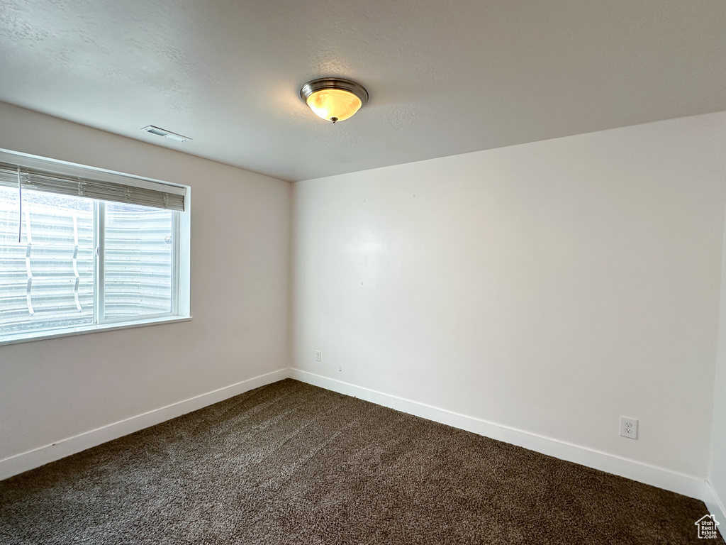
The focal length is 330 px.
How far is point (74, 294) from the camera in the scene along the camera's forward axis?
2518 millimetres

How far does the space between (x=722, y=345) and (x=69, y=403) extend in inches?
165

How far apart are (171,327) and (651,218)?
3.71 metres

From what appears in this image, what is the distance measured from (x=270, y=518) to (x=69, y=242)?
7.88ft

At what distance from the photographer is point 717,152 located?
195 centimetres

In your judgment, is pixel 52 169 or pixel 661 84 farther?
pixel 52 169

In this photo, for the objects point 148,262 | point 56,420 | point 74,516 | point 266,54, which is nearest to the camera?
point 266,54

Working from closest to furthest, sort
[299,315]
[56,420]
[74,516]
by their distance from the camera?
1. [74,516]
2. [56,420]
3. [299,315]

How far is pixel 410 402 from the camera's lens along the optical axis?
3115mm

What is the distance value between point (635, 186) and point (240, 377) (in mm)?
3749

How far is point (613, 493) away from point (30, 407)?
147 inches

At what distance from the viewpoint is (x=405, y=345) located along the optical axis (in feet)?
10.3

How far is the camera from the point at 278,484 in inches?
81.8

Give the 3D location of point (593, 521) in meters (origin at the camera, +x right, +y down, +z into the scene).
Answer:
(1.24, 1.35, 1.80)

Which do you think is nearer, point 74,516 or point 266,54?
point 266,54

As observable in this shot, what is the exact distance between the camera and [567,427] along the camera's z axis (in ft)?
7.82

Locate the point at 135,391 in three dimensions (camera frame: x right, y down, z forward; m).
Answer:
(-1.84, 0.96, 2.70)

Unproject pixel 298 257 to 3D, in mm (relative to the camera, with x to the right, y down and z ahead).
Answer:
(-759, -180, 3939)

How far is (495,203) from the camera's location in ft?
8.79

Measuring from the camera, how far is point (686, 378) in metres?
2.03

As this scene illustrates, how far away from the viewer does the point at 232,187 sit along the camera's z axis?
338 cm

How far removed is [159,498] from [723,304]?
135 inches
